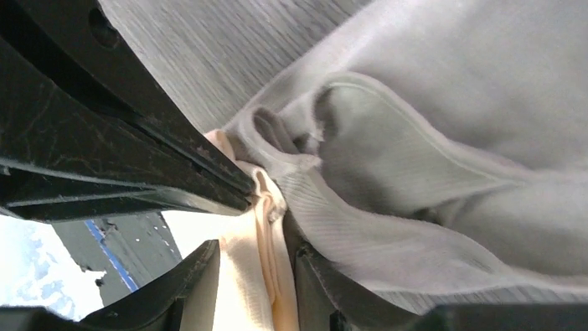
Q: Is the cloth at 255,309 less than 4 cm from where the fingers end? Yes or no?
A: Yes.
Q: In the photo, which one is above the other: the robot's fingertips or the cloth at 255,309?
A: The robot's fingertips.
